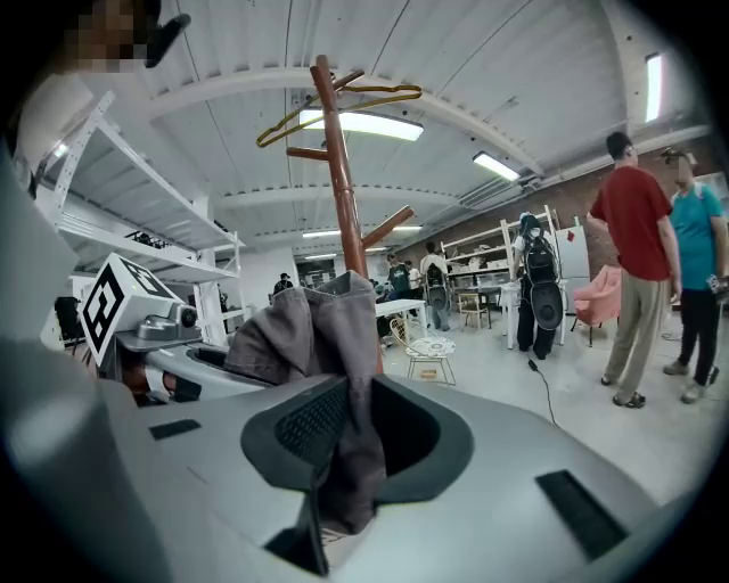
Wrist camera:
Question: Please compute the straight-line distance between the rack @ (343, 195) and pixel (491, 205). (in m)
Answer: 4.97 m

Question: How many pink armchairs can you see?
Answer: One

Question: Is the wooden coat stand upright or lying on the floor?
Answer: Upright

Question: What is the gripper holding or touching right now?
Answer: A dark grey piece of fabric

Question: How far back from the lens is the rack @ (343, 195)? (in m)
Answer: 0.24 m

